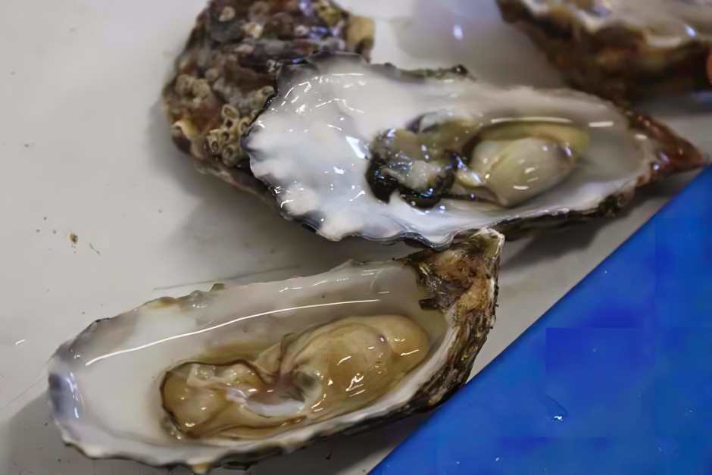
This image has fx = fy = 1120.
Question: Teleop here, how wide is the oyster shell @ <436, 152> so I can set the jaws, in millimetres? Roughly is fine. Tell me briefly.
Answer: Close to 43 mm.

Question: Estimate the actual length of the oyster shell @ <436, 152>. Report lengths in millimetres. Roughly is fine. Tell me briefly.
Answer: Approximately 110 mm.

